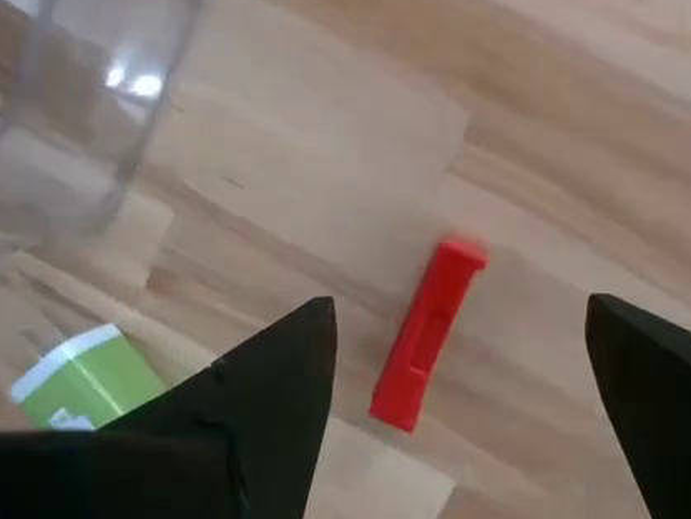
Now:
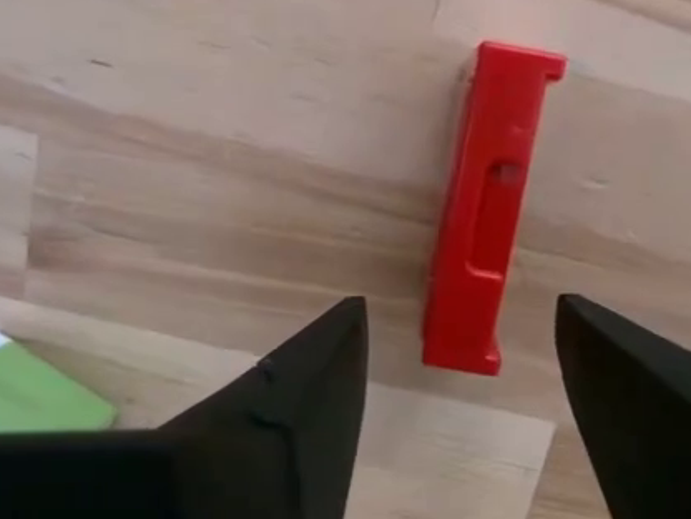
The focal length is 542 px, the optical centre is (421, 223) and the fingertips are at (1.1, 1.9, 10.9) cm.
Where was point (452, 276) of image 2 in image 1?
[398, 366]
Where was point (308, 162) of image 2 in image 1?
[335, 270]
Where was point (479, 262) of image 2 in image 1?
[414, 362]
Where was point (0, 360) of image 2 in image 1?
[116, 346]
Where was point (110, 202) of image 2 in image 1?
[205, 261]
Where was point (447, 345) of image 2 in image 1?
[386, 406]
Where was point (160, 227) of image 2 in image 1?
[231, 284]
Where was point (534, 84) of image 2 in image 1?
[466, 270]
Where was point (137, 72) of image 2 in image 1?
[247, 190]
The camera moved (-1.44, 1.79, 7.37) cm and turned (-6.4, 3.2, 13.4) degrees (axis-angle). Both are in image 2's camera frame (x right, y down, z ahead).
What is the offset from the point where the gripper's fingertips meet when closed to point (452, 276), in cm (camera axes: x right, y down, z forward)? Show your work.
Same point in image 1: (398, 366)
Lens distortion: small
Corrected for the turn = (398, 366) rotated by (6.4, -3.2, -13.4) degrees = (395, 308)
Parallax in x = 395 - 452 = -57 px
Pixels from centre = 395 - 421 = -26 px
Depth = (focal length * move right - pixels from centre * move ahead) / parallax = (542 * (-1.44) - (-26) * 7.37) / (-57) = (-780.48 - (-191.62)) / (-57) = -588.86 / (-57) = 10.3 cm
Right of the camera = (x - centre x) * depth / focal length = (452 - 421) * 10.3 / 542 = 0.6 cm
Down from the camera = (y - centre y) * depth / focal length = (276 - 223) * 10.3 / 542 = 1.0 cm
From the fingertips = (right, down, depth) - fingertips = (0.6, 1.0, 10.3) - (1.1, 1.9, 10.9) = (-0.5, -0.9, -0.6) cm
Between the fingers? yes
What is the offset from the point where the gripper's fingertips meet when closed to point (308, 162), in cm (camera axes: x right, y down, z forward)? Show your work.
Same point in image 1: (335, 270)
Lens distortion: small
Corrected for the turn = (335, 270) rotated by (6.4, -3.2, -13.4) degrees = (311, 232)
Parallax in y = 232 - 162 = 70 px
Pixels from centre = 232 - 223 = 9 px
Depth = (focal length * move down - pixels from centre * move ahead) / parallax = (542 * 1.79 - 9 * 7.37) / 70 = (970.18 - 66.33) / 70 = 903.85 / 70 = 12.9 cm
Right of the camera = (x - centre x) * depth / focal length = (308 - 421) * 12.9 / 542 = -2.7 cm
Down from the camera = (y - centre y) * depth / focal length = (162 - 223) * 12.9 / 542 = -1.5 cm
From the fingertips = (right, down, depth) - fingertips = (-2.7, -1.5, 12.9) - (1.1, 1.9, 10.9) = (-3.8, -3.4, 2.0) cm
Between the fingers? no
